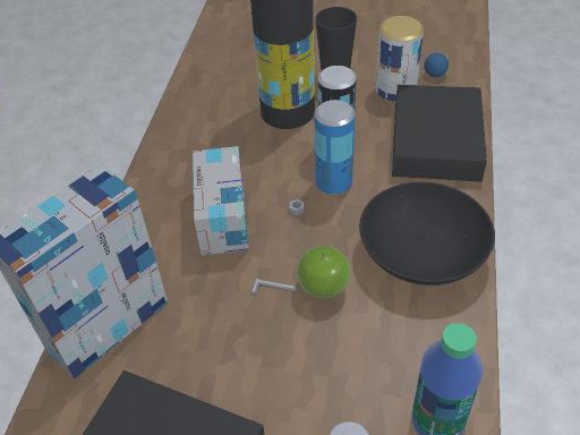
Query: For this image, determine the depth of the box at <82, 269>. Report lengths in centimeters.
Result: Approximately 72.3 cm
Query: How far from the camera would you say pixel <205, 341> is (centimeters)?
Result: Approximately 83.6 cm
Query: Please report the distance between the lens and the can at <398, 54>. Report lengths in centimeters.
Result: Approximately 105.7 cm
